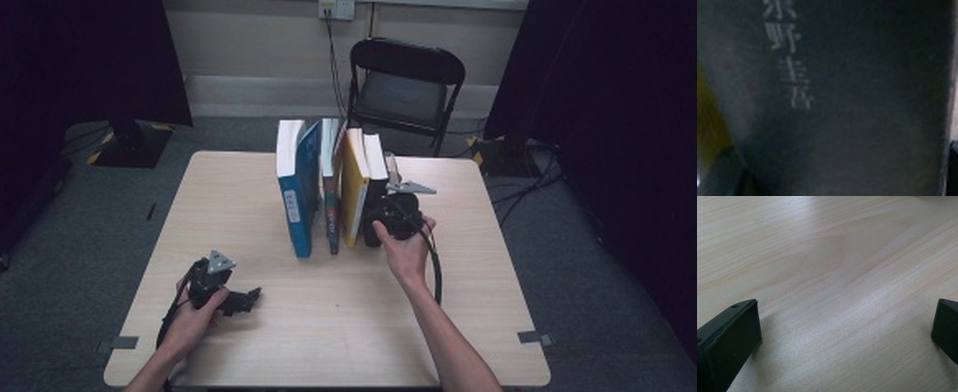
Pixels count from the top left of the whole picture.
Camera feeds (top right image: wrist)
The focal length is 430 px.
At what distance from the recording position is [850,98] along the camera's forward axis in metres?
0.059

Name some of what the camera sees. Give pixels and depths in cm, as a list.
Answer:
- black book (844, 110): 6.1 cm

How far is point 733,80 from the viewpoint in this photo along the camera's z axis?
6.3 centimetres

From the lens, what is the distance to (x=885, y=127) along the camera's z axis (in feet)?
0.204

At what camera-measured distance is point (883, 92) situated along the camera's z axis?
5.8 cm

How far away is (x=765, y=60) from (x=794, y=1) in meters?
0.010

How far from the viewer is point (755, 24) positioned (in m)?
0.055

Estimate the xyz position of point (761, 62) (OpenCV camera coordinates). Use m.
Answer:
(-0.009, -0.005, 0.059)

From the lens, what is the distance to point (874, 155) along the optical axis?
6.6cm

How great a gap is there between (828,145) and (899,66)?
0.70 inches

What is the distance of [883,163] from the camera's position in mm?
67

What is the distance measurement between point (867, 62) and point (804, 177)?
0.026 meters

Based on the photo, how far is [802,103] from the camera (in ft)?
0.202

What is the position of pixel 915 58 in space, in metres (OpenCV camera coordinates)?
(0.011, -0.005, 0.054)
